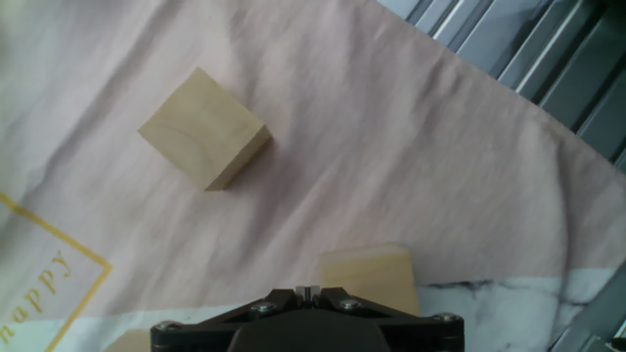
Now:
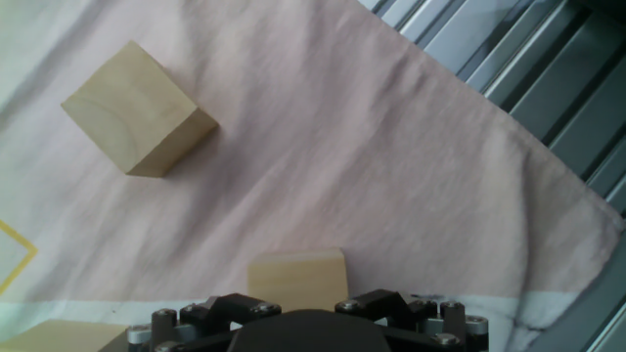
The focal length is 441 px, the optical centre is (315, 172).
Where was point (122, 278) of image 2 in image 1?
[195, 286]
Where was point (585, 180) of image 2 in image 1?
[613, 162]
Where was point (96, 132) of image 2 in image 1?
[173, 154]
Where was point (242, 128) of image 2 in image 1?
[294, 138]
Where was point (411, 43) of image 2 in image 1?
[445, 47]
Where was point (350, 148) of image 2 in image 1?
[396, 149]
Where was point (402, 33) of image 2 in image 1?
[435, 39]
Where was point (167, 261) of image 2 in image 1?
[235, 267]
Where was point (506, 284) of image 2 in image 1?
[549, 264]
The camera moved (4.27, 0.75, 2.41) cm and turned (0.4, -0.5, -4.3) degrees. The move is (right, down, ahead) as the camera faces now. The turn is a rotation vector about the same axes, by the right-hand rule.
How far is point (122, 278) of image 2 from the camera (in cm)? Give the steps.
Same point in image 1: (195, 286)
Lens distortion: small
Corrected for the turn = (195, 286) rotated by (-0.4, 0.5, 4.3) degrees = (191, 280)
Disparity in x = 191 - 122 = 69 px
Pixels from centre = 191 - 315 = -124 px
Depth = (focal length * move right - pixels from centre * move ahead) / disparity = (441 * 4.27 - (-124) * 2.41) / 69 = (1883.07 - (-298.84)) / 69 = 2181.91 / 69 = 31.6 cm
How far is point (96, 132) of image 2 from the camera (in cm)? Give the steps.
Same point in image 1: (173, 154)
Lens distortion: small
Corrected for the turn = (173, 154) rotated by (-0.4, 0.5, 4.3) degrees = (179, 147)
Disparity in x = 179 - 96 = 83 px
Pixels from centre = 179 - 315 = -136 px
Depth = (focal length * move right - pixels from centre * move ahead) / disparity = (441 * 4.27 - (-136) * 2.41) / 83 = (1883.07 - (-327.76)) / 83 = 2210.83 / 83 = 26.6 cm
